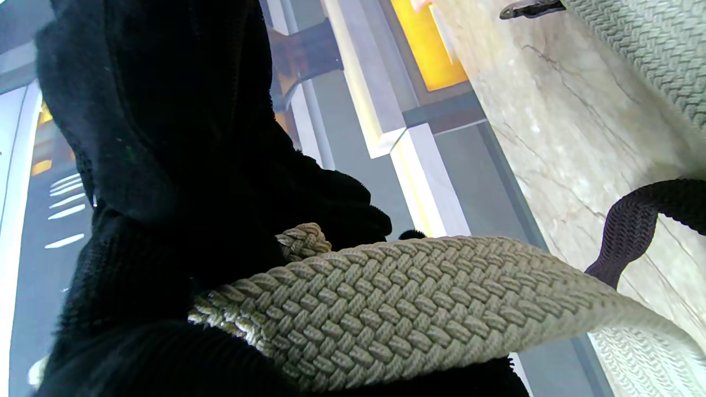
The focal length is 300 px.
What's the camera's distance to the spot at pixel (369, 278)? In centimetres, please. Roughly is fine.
7 cm
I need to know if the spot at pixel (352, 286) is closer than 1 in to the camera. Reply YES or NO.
NO
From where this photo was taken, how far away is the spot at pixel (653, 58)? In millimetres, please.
116 mm
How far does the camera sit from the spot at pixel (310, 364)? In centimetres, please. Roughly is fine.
7 cm
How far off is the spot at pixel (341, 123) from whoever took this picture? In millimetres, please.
489 mm
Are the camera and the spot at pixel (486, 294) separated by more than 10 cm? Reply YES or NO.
NO
